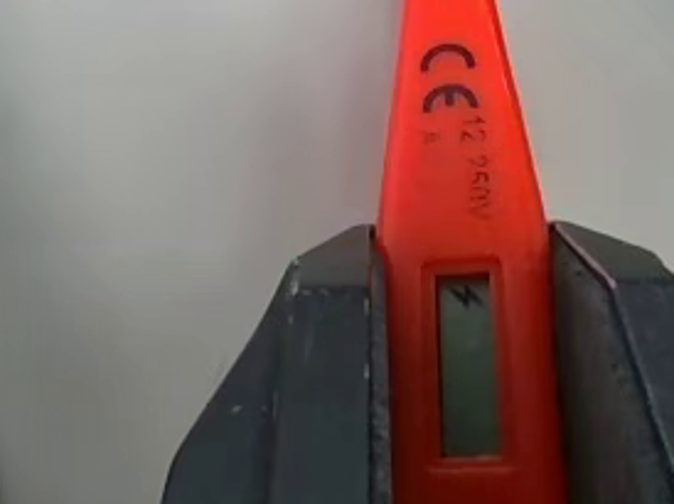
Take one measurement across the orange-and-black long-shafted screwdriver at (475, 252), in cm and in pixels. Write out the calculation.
Real size ≈ 1.5 cm
Edges: (382, 255), (547, 250)
Size in the image = √((547 - 382)² + (255 - 250)²) = 165 px
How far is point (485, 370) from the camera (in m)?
0.086
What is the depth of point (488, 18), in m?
0.101
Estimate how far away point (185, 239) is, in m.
0.107
